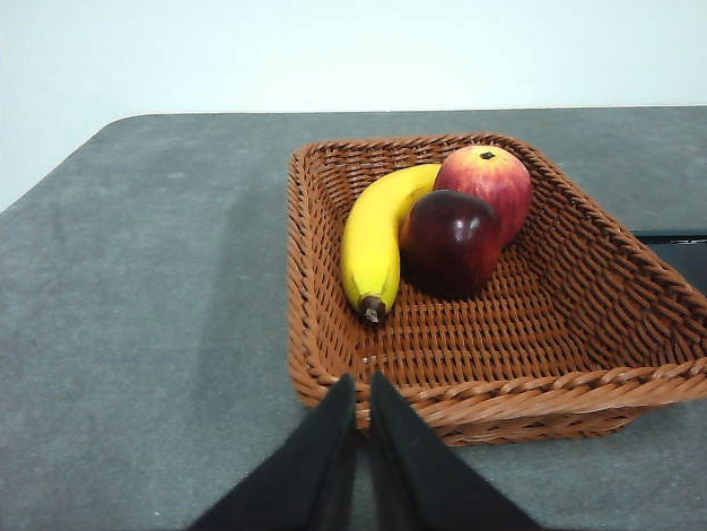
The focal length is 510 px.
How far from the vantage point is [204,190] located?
1.640 ft

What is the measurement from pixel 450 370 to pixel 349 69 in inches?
20.69

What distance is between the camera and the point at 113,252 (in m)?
0.404

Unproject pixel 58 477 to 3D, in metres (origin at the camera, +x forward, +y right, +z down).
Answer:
(0.235, -0.134, 0.096)

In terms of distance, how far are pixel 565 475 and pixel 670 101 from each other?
27.22 inches

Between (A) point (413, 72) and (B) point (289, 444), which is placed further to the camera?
(A) point (413, 72)

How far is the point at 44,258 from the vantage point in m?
0.398

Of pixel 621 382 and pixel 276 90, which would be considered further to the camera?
pixel 276 90

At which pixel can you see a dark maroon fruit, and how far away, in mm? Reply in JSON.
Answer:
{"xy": [451, 243], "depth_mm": 299}

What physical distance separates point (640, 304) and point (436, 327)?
0.108 meters

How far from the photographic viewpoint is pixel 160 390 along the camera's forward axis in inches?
10.99

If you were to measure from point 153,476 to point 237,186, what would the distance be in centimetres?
32.3

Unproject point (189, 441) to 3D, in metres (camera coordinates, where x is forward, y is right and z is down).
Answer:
(0.251, -0.079, 0.085)

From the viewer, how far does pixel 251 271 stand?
1.236ft

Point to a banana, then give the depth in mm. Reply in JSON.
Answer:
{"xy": [372, 235], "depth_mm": 318}

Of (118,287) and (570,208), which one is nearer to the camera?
(570,208)

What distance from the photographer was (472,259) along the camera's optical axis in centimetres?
30.1

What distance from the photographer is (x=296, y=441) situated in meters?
0.090

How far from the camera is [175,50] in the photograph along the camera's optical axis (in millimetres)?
664

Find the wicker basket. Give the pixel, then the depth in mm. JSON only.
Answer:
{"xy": [626, 321], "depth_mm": 266}
